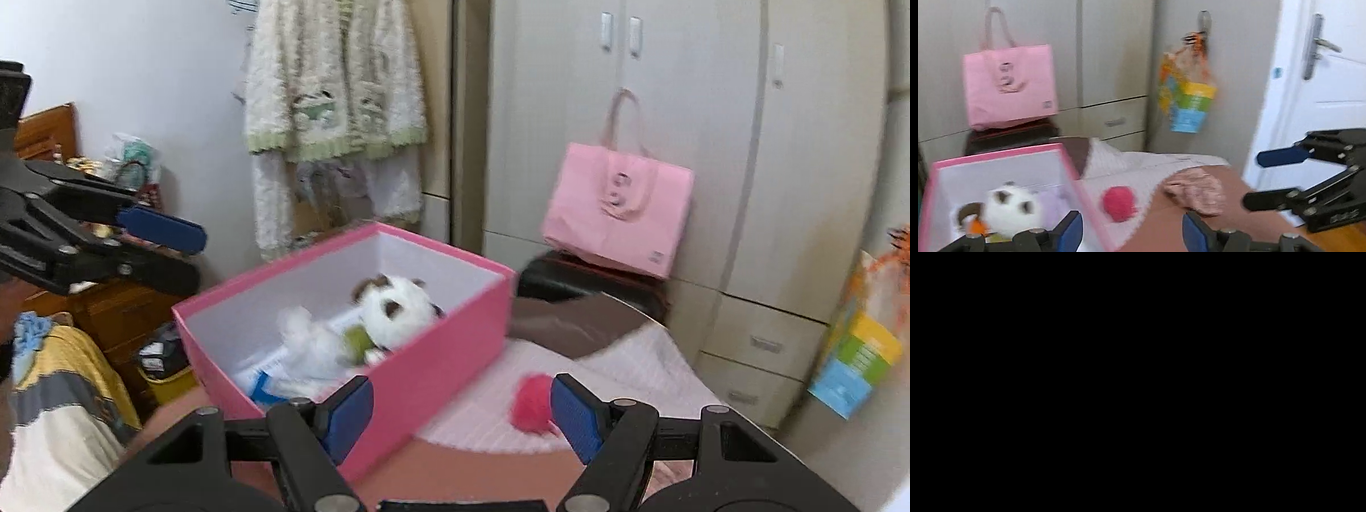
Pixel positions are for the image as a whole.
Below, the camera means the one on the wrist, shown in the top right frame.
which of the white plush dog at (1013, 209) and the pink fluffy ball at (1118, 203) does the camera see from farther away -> The pink fluffy ball
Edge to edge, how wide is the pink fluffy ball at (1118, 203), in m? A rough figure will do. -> 0.05 meters
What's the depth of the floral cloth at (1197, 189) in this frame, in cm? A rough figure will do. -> 47 centimeters
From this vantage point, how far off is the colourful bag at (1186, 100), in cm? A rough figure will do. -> 93 centimeters
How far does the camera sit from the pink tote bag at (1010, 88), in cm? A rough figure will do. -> 90 centimeters
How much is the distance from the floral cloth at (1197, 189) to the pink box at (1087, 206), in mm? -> 212 millimeters
